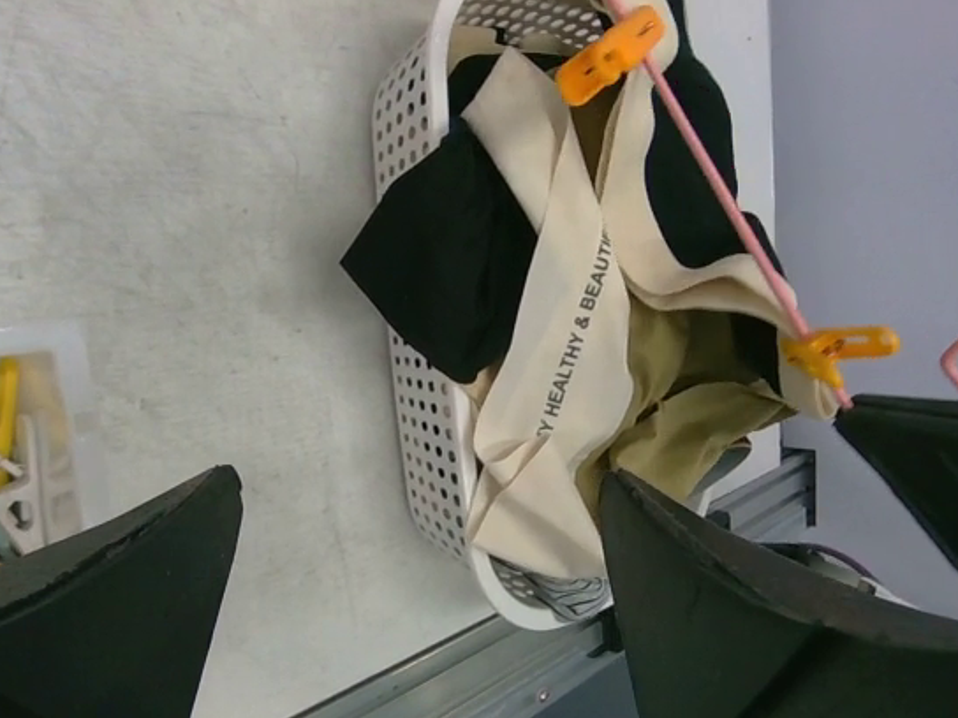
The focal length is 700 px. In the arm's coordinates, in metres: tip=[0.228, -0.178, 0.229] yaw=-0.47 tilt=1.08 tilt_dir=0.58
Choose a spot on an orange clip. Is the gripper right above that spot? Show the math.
Orange clip: at (627, 43)
Spot straight below the gripper: (119, 433)
Error right in the picture ~ 0.116 m
Error up in the picture ~ 0.144 m
Picture right, in the arm's axes = (cos(yaw), sin(yaw)) = (cos(-0.47), sin(-0.47)) = (0.892, -0.453)
Picture up, in the arm's axes = (-sin(yaw), cos(yaw)) = (0.453, 0.892)
Move = error right * picture right + error up * picture up = 0.116 * (0.892, -0.453) + 0.144 * (0.453, 0.892) = (0.169, 0.076) m
Goal = tip + move = (0.228, -0.178) + (0.169, 0.076) = (0.397, -0.102) m
Length of the move = sqrt(0.169**2 + 0.076**2) = 0.185 m
Lined up (within 0.02 m)? 0.185 >= 0.02, so no
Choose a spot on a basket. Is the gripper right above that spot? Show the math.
Basket: at (525, 6)
Spot straight below the gripper: (119, 433)
Error right in the picture ~ 0.185 m
Error up in the picture ~ 0.230 m
Picture right, in the arm's axes = (cos(yaw), sin(yaw)) = (cos(-0.47), sin(-0.47)) = (0.892, -0.453)
Picture up, in the arm's axes = (-sin(yaw), cos(yaw)) = (0.453, 0.892)
Move = error right * picture right + error up * picture up = 0.185 * (0.892, -0.453) + 0.230 * (0.453, 0.892) = (0.269, 0.121) m
Goal = tip + move = (0.228, -0.178) + (0.269, 0.121) = (0.497, -0.057) m
Length of the move = sqrt(0.269**2 + 0.121**2) = 0.295 m
Lined up (within 0.02 m)? 0.295 >= 0.02, so no
